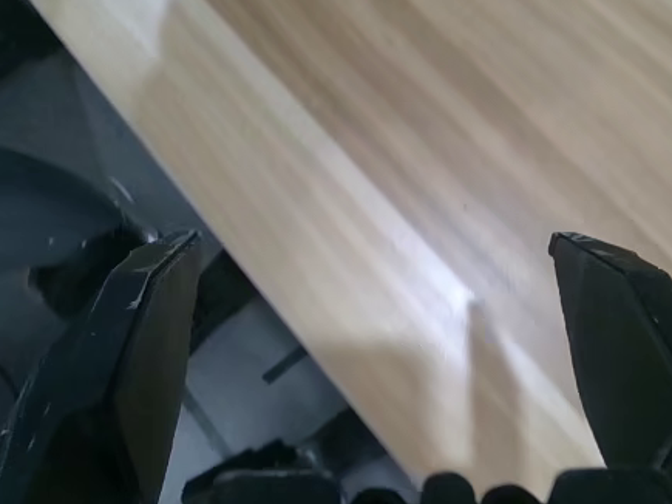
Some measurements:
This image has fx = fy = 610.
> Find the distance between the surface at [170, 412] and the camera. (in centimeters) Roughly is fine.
11
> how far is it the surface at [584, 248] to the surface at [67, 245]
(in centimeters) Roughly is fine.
40
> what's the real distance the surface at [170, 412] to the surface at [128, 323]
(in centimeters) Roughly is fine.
2
